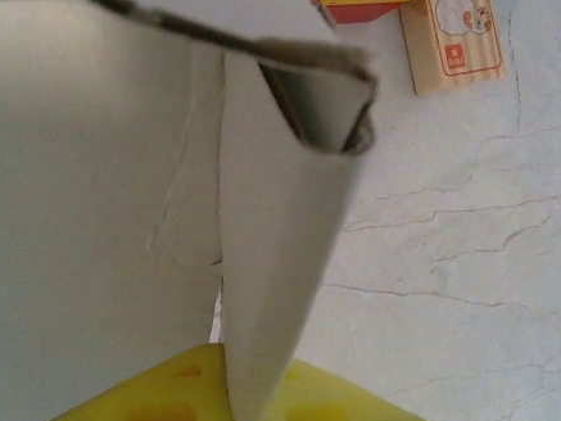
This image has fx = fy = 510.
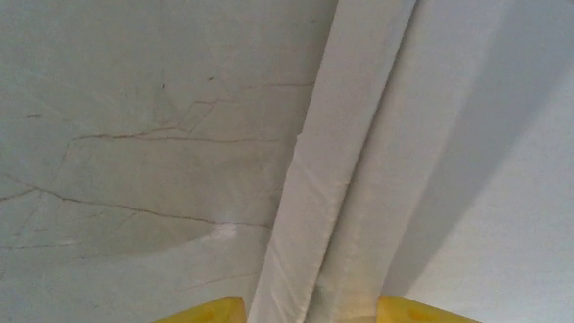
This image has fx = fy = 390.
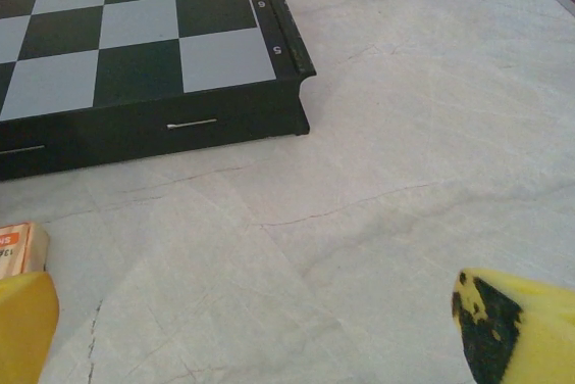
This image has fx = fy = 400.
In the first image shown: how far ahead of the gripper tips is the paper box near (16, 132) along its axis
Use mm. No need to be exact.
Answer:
36 mm
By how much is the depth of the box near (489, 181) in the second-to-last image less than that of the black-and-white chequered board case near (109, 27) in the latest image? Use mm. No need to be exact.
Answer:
68 mm
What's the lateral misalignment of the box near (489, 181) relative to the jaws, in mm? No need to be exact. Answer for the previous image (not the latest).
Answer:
66 mm to the right
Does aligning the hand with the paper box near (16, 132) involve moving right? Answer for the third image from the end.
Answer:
No
